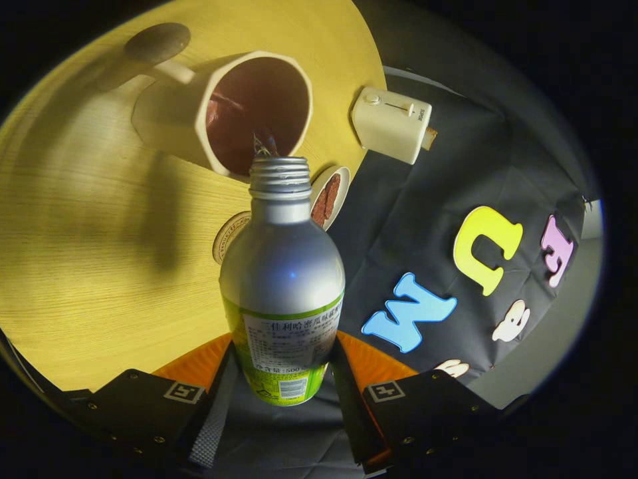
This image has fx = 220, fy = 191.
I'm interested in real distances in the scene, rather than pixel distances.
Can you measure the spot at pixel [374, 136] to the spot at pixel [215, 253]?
About 46 cm.
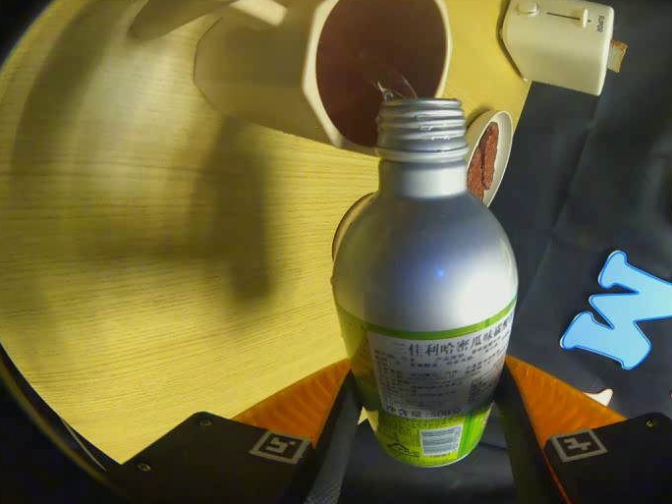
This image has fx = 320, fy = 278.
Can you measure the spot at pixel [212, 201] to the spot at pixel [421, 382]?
About 19 cm.
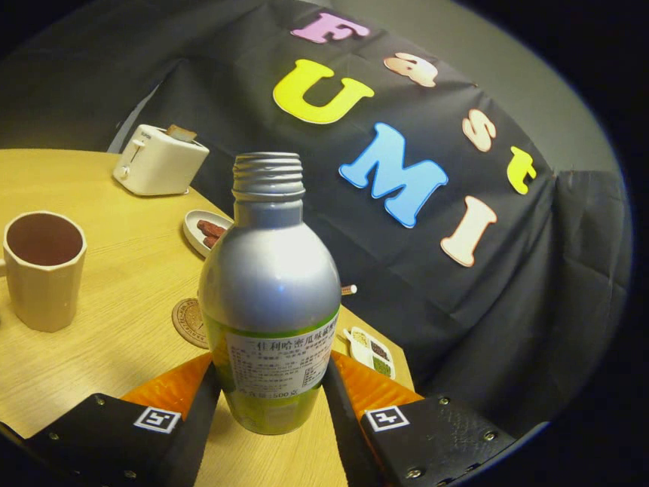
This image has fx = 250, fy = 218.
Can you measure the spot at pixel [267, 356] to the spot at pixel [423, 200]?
About 79 cm.
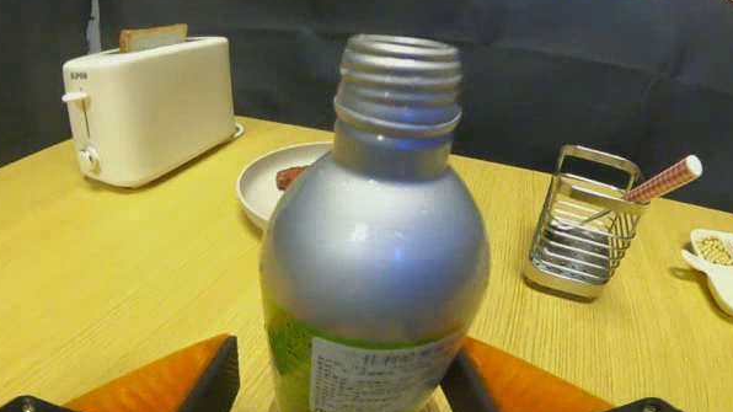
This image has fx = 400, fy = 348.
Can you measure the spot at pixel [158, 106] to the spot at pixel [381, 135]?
About 45 cm.
